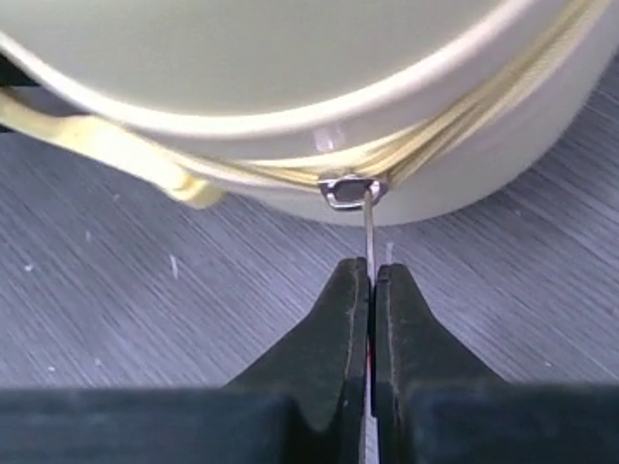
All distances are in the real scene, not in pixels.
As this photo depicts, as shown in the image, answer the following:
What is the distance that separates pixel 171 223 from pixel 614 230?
0.599ft

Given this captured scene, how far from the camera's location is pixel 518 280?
241mm

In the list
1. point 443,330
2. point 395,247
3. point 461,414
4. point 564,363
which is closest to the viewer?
point 461,414

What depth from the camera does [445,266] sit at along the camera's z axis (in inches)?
9.95

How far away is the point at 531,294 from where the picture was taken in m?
0.238

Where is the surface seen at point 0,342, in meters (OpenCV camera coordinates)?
(-0.137, 0.049, 0.321)

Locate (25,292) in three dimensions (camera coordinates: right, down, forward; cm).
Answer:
(-12.8, 2.7, 32.3)

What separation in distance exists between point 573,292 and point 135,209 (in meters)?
0.191

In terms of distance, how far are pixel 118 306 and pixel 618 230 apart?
20.7 cm

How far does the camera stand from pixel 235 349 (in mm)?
277

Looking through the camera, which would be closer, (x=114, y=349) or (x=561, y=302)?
(x=561, y=302)

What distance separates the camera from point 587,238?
0.772ft

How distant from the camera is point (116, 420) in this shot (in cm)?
3.6

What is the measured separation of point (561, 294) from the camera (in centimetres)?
23.4

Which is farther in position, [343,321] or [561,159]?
[561,159]

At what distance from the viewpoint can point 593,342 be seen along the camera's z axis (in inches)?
8.91

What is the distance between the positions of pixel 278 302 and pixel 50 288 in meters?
0.112

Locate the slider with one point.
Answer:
[354, 187]
